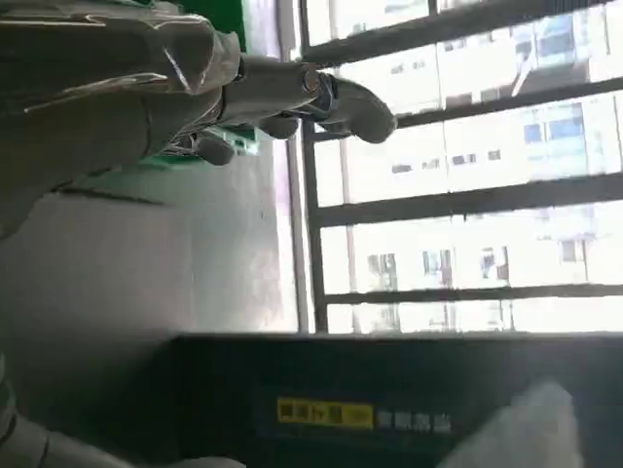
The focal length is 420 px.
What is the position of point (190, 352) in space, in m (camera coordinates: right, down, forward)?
(-0.130, 0.127, 0.439)

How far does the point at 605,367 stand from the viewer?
0.310m

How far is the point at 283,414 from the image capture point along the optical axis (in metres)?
0.392

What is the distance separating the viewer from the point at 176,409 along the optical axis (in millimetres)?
437

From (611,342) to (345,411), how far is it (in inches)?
8.43

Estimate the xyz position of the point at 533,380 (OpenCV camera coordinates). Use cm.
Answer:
(17.0, 11.2, 32.4)

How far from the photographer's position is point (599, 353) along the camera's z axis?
0.313m

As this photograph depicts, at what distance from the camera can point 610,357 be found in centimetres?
31.0

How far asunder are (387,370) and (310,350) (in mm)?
73

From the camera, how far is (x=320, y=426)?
1.241 feet

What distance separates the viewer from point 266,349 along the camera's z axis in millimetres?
407

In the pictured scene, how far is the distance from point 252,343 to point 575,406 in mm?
274

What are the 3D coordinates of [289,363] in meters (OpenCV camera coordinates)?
(-0.021, 0.123, 0.395)

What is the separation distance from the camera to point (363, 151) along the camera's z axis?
3191 mm

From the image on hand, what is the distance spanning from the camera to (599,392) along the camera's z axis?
0.310 m

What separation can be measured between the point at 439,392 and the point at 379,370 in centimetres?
5.2

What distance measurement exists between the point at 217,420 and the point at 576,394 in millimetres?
318

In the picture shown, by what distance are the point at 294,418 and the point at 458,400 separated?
148 mm
